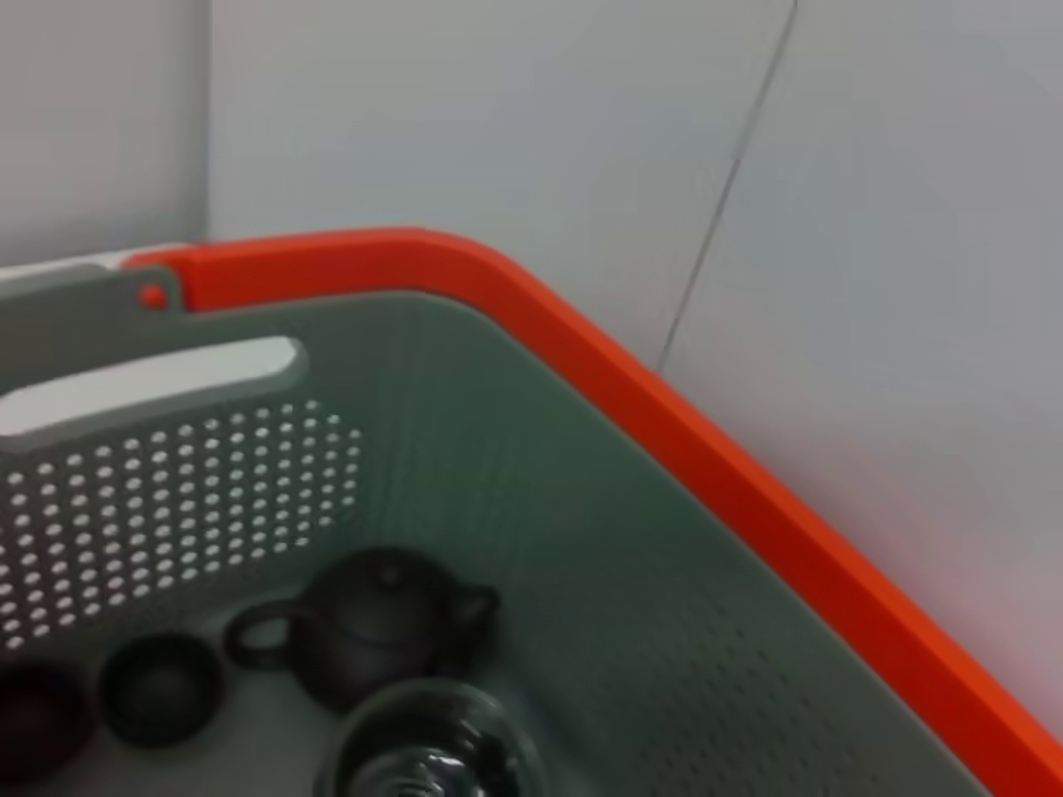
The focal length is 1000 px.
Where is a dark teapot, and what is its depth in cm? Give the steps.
Position in the image: (386, 618)
Edge pixels: (242, 665), (492, 589)
Size in the image = sqrt((492 - 242)**2 + (665 - 589)**2) = 261 px
Real size ~ 11.2 cm
Depth = focal length * real size / size in the image = 1000 * 11.2 / 261 = 42.9 cm
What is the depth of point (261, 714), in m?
0.431
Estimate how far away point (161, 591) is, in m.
0.418
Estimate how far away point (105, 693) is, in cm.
40.4
